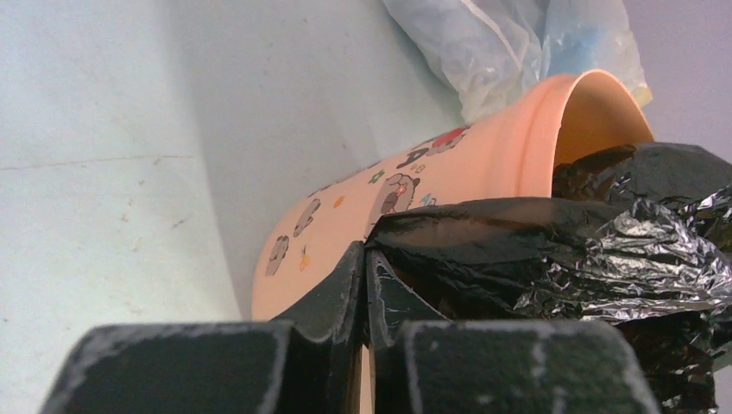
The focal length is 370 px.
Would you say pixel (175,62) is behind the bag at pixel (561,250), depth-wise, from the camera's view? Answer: yes
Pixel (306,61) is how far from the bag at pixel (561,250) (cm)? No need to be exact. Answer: My estimate is 32 centimeters.
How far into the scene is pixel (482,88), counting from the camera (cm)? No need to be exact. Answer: Depth: 45 centimeters.
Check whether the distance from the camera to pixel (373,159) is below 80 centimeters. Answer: yes
